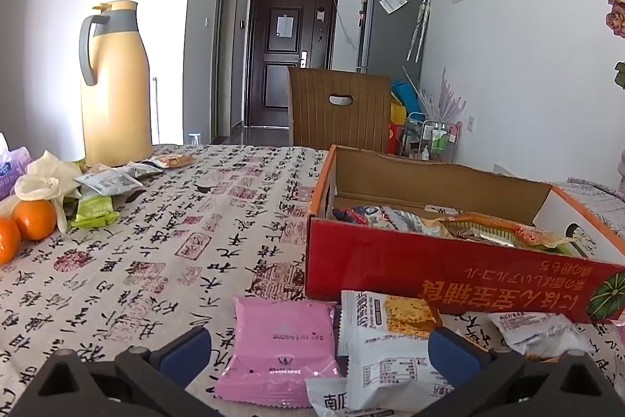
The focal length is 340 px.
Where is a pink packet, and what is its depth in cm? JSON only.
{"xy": [285, 340], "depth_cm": 19.3}
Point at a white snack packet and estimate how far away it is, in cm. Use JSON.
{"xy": [538, 335], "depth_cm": 20.4}
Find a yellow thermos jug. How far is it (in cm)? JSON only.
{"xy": [115, 65], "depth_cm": 43.5}
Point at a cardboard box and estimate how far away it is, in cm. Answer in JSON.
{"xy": [457, 275], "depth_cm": 23.2}
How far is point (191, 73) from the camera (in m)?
2.443
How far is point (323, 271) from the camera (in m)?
0.244
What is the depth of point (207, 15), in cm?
246.4
